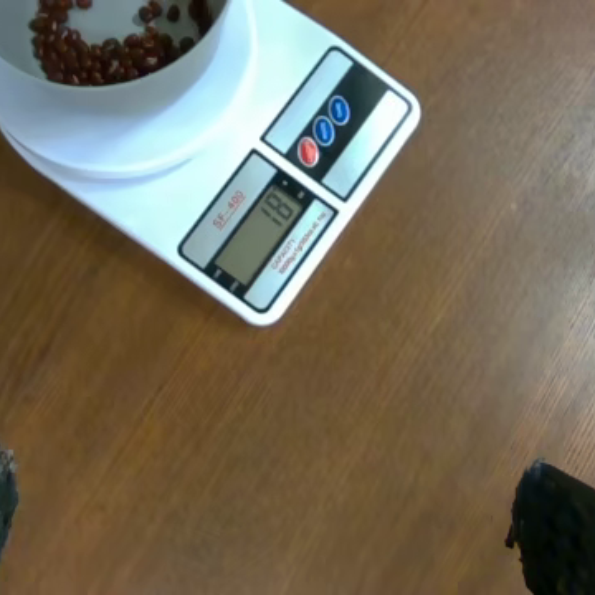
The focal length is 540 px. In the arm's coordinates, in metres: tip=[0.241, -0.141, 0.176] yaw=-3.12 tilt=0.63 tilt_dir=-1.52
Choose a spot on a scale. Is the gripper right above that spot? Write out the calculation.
Scale: pixel (230, 174)
Spot straight below the gripper: (279, 425)
Offset right in the picture ≈ -0.025 m
Offset up in the picture ≈ 0.128 m
Picture right, in the arm's axes = (cos(yaw), sin(yaw)) = (cos(-3.12), sin(-3.12)) = (-1.000, -0.022)
Picture up, in the arm's axes = (-sin(yaw), cos(yaw)) = (0.022, -1.000)
Move = offset right * picture right + offset up * picture up = -0.025 * (-1.000, -0.022) + 0.128 * (0.022, -1.000) = (0.028, -0.127) m
Target = tip + move = (0.241, -0.141) + (0.028, -0.127) = (0.269, -0.268) m
Length of the move = sqrt(0.028^2 + (-0.127)^2) = 0.130 m
Lined up (within 0.02 m)? 0.130 >= 0.02, so no
